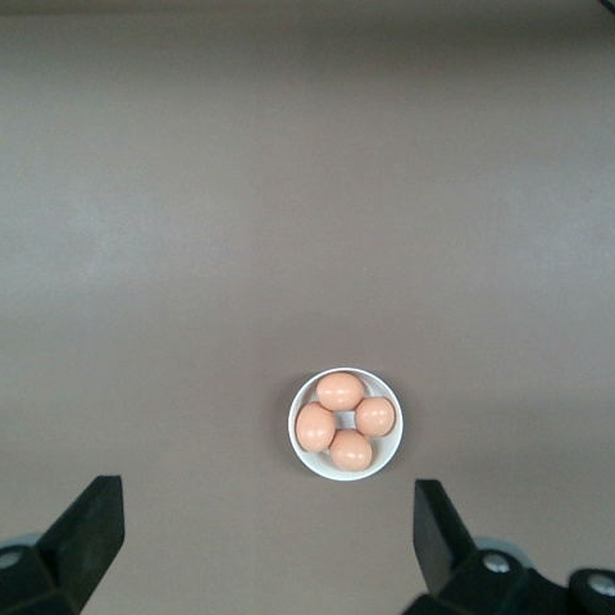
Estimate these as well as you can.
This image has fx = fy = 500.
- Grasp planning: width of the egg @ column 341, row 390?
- 4.9 cm
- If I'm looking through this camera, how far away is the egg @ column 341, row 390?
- 52.0 cm
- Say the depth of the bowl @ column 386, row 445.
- 52.9 cm
